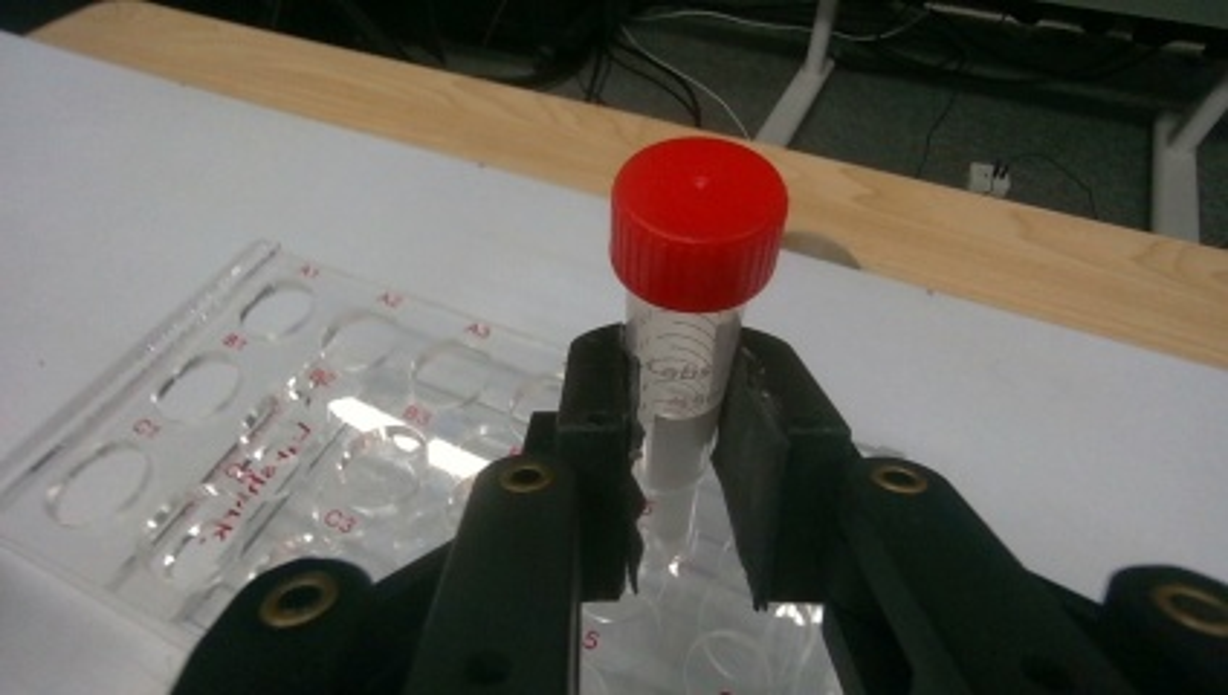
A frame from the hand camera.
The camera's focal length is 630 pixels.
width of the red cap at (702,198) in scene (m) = 0.016
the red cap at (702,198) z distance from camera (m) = 0.059
